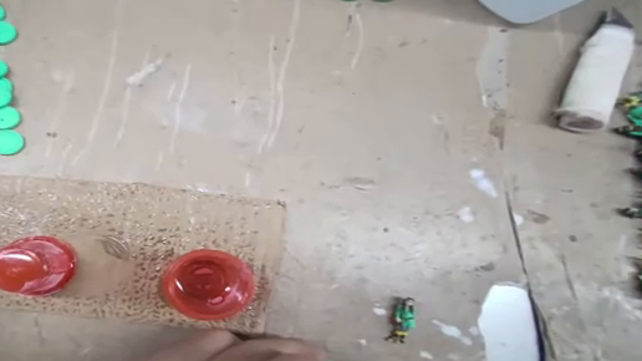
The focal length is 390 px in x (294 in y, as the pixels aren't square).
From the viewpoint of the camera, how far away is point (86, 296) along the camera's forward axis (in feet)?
0.517

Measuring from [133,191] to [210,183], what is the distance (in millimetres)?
41

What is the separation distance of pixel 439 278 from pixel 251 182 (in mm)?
115

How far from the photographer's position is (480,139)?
0.269m

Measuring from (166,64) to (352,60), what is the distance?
0.108 metres

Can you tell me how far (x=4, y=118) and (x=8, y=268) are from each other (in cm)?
11.0

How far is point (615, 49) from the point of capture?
30.3 cm

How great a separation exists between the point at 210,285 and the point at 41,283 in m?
0.080

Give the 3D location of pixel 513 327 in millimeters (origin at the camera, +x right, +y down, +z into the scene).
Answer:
(91, 100, 242)

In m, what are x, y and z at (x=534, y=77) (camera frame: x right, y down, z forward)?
(0.111, -0.076, 0.292)

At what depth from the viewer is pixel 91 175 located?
0.584 ft

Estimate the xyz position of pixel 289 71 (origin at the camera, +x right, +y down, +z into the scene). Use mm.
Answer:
(-19, -82, 239)

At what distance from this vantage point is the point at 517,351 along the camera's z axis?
0.784ft

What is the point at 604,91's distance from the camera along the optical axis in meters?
0.287

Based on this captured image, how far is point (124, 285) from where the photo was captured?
167mm

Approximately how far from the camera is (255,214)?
201mm

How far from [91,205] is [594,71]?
289mm

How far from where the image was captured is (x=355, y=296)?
21.4 cm
